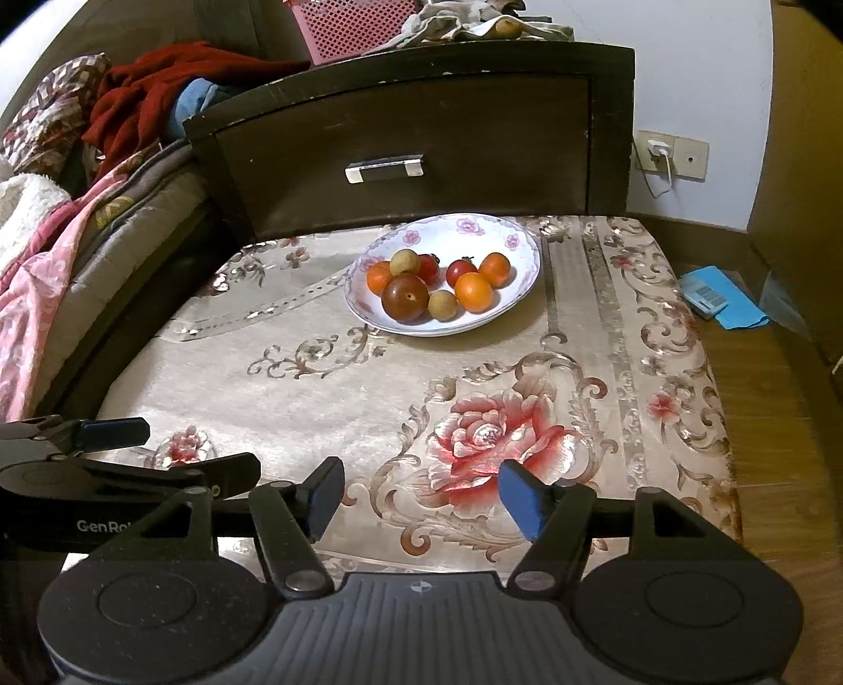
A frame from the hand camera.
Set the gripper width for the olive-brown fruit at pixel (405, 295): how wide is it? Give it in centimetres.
Approx. 4.2 centimetres
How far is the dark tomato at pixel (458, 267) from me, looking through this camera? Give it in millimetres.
Approx. 344 millimetres
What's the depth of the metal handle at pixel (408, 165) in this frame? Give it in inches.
Approx. 15.2 inches
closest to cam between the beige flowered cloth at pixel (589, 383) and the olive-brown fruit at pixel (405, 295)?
The beige flowered cloth
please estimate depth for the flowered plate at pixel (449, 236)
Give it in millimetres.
Approx. 406 millimetres
